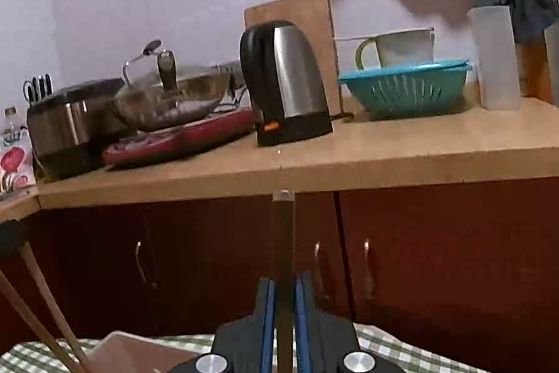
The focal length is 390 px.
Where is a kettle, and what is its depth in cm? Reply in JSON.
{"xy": [281, 74], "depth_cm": 65.9}
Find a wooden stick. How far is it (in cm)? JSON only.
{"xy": [24, 249], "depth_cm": 19.0}
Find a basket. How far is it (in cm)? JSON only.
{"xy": [403, 91], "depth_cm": 70.8}
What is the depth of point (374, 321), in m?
0.561
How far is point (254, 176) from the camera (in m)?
0.539
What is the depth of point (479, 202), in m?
0.446
